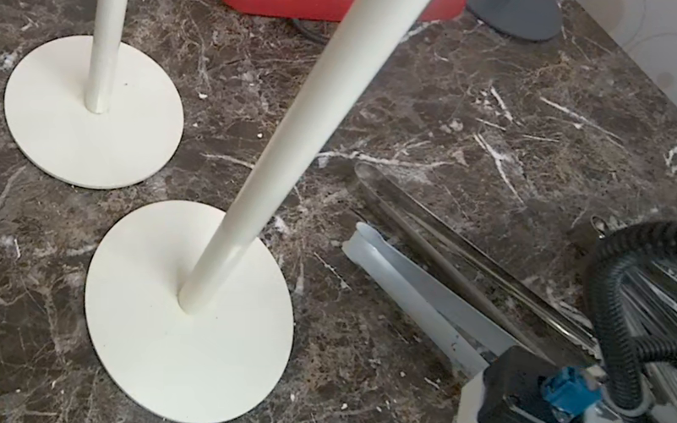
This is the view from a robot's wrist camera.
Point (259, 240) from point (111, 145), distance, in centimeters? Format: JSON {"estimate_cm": 12.7}
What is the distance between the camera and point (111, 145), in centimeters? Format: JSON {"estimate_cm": 39.1}
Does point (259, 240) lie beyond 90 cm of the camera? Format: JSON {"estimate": false}
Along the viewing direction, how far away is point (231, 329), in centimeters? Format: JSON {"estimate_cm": 37.3}
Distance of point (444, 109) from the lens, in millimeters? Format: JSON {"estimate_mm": 585}
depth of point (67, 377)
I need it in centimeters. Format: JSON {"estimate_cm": 31.2}
